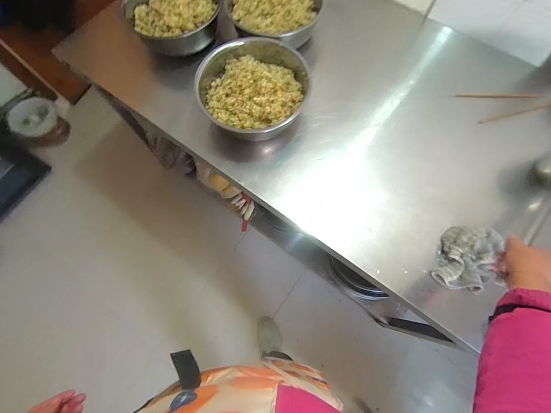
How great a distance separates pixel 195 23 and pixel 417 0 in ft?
2.35

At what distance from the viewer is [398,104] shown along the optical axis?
3.288 feet

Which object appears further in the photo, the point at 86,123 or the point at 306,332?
the point at 86,123

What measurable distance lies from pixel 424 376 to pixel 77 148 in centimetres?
221.4

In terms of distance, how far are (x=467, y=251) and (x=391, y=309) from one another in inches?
25.12

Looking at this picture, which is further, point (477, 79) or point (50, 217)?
point (50, 217)

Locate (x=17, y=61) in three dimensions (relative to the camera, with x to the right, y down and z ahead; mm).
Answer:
(-1457, -814, 1484)

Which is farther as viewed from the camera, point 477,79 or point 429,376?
point 429,376

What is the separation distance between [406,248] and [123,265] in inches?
60.46

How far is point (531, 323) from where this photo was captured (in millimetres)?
333

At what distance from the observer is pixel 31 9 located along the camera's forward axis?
1.27 meters

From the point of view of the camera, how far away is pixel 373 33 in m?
0.88

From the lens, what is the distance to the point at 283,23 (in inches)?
28.96

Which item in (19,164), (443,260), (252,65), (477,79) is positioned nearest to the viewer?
(443,260)

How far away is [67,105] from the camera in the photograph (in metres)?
1.67

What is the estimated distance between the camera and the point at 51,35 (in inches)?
55.04

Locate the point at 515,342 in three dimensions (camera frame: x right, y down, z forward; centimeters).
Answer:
(29.3, 16.6, 32.2)

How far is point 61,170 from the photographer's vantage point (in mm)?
1600

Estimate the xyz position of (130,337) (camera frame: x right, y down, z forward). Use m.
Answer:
(-0.746, 0.674, 1.353)

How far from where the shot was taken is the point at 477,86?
85.4cm

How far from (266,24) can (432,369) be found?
1.47 meters

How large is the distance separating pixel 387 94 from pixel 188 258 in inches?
48.98

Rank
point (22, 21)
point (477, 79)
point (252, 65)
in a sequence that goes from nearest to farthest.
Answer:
point (252, 65) → point (477, 79) → point (22, 21)
